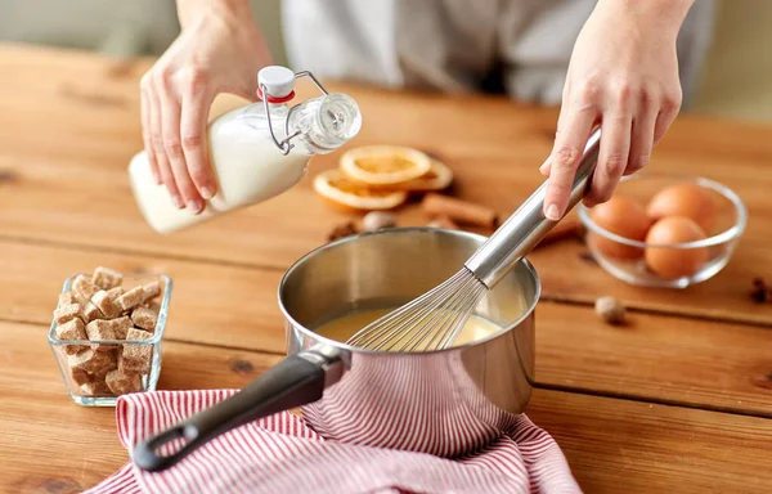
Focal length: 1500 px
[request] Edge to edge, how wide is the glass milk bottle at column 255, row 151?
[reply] 6.4 cm
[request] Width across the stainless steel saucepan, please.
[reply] 13.2 cm
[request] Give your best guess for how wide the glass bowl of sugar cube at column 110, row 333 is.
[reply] 7.4 cm
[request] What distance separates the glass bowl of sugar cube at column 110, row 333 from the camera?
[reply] 99.0 cm
